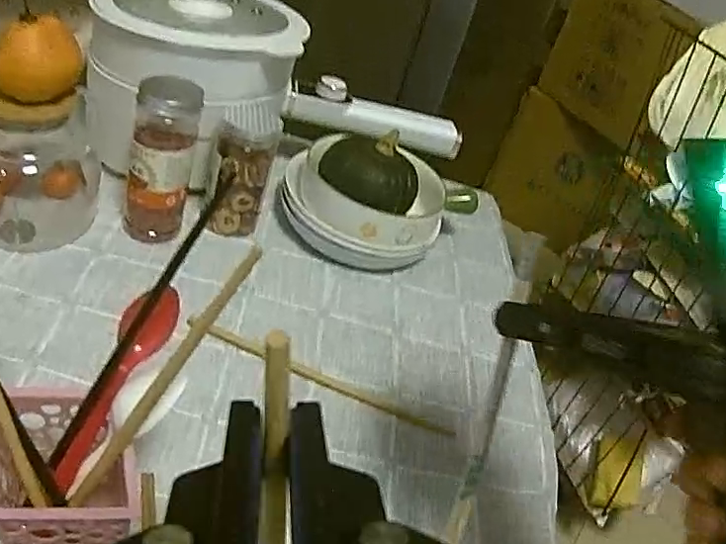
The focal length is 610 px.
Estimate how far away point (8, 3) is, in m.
0.62
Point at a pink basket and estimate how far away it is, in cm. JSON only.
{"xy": [44, 541], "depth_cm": 27.1}
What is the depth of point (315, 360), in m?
0.50
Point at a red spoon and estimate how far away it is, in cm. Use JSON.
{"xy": [159, 326], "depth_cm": 30.1}
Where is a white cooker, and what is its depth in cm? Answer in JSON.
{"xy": [236, 41], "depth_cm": 53.1}
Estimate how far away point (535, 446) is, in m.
0.47
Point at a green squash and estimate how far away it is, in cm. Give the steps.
Location: (368, 170)
Edges: (331, 146), (419, 185)
Apparent size = √((419 - 331)² + (185 - 146)²) = 96 px
Physical size ≈ 9.3 cm
Distance from the camera = focal length · physical size / apparent size = 610 · 9.3 / 96 = 59.1 cm
